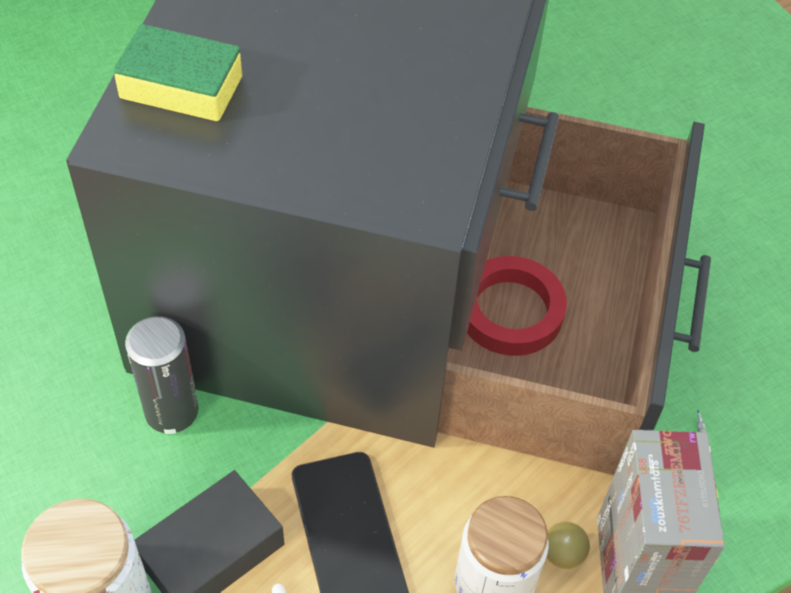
the surface at x=464, y=156 distance from lens: 97.6 centimeters.
the sponge near x=179, y=72 z-depth: 97.2 centimeters.
distance from camera to the surface at x=493, y=395: 109.7 centimeters.
the surface at x=96, y=536 distance from lens: 95.9 centimeters.
the surface at x=571, y=472 or the box near x=660, y=515 in front: The box near x=660, y=515.
distance from the sponge near x=179, y=72 to the box near x=660, y=515: 52.5 centimeters.
